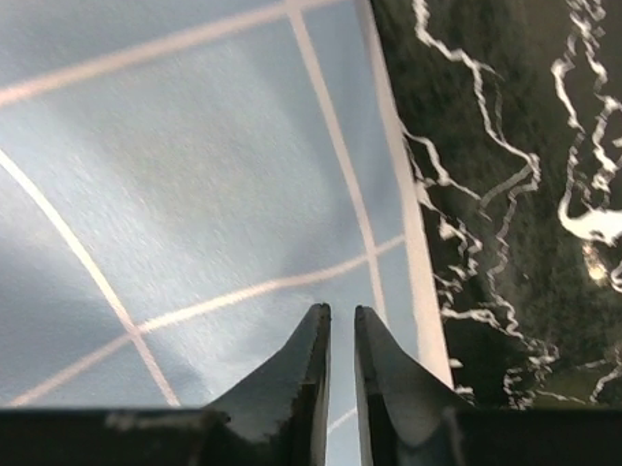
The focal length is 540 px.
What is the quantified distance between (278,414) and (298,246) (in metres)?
0.096

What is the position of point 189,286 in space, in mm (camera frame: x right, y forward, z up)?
(-39, 175, -17)

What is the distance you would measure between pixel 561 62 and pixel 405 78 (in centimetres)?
4.1

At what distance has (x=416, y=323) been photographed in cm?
20.3

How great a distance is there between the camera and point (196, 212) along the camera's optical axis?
0.520 ft

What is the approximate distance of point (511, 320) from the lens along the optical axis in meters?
0.210

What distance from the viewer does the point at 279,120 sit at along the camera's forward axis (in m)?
0.141

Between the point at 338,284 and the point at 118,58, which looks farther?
the point at 338,284

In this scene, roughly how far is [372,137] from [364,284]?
5.9 centimetres

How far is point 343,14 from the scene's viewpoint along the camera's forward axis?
124 mm

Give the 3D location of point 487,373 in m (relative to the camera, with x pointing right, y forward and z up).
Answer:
(0.080, 0.235, -0.064)

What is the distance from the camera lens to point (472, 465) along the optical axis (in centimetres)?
3.5

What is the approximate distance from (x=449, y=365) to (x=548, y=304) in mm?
50

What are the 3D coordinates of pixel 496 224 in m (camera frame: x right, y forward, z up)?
(0.061, 0.173, 0.003)

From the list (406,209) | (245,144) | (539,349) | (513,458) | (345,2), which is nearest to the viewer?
(513,458)

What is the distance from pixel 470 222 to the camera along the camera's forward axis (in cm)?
17.1

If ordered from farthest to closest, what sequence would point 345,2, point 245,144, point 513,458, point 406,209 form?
point 406,209 > point 245,144 > point 345,2 > point 513,458

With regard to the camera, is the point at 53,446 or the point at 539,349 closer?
the point at 53,446

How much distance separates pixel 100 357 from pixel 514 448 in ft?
0.569

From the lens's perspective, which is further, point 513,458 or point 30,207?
point 30,207

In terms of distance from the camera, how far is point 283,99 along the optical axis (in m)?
0.137

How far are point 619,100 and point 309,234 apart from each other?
0.098m

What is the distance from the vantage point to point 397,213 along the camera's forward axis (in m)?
0.166
